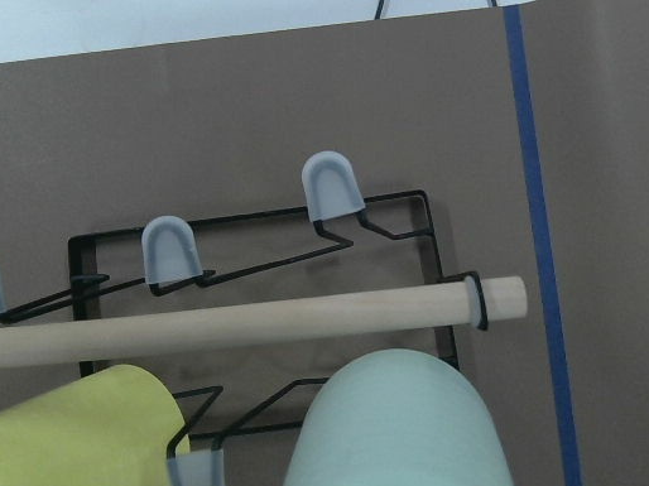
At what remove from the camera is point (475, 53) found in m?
0.370

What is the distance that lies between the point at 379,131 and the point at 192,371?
192 millimetres

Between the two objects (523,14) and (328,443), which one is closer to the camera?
(328,443)

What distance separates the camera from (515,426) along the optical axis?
35.3 centimetres

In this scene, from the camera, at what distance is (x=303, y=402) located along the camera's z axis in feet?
1.193

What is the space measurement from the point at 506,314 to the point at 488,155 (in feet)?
0.658

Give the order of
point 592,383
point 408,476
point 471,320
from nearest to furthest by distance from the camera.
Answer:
point 408,476 → point 471,320 → point 592,383

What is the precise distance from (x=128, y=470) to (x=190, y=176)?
199 millimetres

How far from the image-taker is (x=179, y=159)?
0.387m

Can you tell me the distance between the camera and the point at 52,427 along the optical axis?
0.761ft

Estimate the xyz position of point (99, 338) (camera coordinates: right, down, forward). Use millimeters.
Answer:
(-75, 32, 200)

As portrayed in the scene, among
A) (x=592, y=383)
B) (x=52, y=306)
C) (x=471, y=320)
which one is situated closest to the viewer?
(x=471, y=320)

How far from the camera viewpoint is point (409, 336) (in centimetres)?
36.0

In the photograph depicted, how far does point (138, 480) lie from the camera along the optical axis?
0.798 ft

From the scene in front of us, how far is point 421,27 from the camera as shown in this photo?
37.5cm

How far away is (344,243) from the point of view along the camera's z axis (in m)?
0.368

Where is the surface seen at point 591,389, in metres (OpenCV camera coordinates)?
(0.161, 0.089, 0.349)

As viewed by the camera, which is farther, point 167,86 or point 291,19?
point 291,19

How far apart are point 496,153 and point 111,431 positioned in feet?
0.869

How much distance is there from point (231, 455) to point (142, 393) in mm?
123

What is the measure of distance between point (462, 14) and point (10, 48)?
37.0 cm

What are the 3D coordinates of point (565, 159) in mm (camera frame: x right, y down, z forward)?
(151, -52, 360)

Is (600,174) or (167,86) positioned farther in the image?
(167,86)
